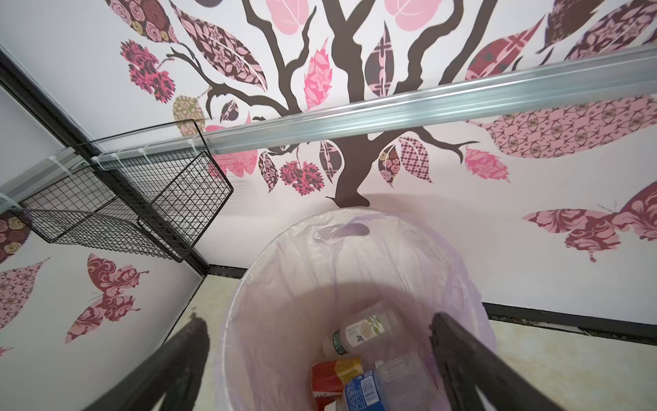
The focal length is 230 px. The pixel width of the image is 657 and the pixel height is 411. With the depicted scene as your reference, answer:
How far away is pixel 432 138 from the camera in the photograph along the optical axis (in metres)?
0.315

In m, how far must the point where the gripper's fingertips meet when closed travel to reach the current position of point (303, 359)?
0.380

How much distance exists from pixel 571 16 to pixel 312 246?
0.366 meters

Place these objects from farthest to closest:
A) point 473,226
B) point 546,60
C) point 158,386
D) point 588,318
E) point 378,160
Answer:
point 588,318 > point 473,226 > point 378,160 > point 546,60 > point 158,386

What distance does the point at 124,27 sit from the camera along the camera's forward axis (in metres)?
0.322

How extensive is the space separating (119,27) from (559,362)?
829 millimetres

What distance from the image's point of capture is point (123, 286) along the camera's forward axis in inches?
23.28

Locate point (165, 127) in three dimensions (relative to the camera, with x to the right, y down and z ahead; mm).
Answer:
(-287, -118, 431)

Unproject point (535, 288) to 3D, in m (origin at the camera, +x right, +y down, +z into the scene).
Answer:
(0.405, 0.164, 0.432)

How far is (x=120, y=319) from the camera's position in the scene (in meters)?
0.586

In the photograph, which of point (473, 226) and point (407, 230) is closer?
point (407, 230)

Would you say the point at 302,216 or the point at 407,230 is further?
the point at 302,216

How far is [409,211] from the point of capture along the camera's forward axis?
41.3 cm

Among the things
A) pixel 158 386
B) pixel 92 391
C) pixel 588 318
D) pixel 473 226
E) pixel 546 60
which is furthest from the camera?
pixel 92 391

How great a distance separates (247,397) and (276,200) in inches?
12.71

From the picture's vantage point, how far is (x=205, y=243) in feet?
2.316

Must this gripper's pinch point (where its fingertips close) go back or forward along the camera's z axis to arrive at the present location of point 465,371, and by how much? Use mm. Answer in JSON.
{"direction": "back", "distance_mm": 19}

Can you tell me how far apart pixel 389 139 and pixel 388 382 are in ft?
1.251

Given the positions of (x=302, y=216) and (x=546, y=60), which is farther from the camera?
(x=302, y=216)

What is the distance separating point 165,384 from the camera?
71 mm

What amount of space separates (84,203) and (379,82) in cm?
65.1

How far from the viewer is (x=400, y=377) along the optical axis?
1.301 feet

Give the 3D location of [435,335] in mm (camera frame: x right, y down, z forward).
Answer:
(47, 53, 92)

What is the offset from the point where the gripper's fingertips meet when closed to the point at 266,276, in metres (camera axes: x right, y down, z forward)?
(-0.074, 0.058, 0.234)

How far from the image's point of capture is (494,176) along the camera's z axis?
32.8 cm

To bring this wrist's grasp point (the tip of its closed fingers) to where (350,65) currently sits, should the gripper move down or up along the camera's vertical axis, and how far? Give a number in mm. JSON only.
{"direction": "up", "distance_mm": 197}

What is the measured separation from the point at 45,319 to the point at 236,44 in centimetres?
63.9
